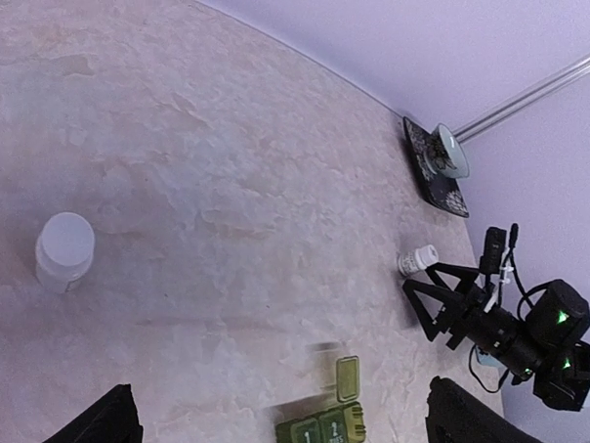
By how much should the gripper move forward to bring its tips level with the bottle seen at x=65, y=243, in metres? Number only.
0.069
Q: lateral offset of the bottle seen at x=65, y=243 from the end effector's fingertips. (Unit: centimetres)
10.5 left
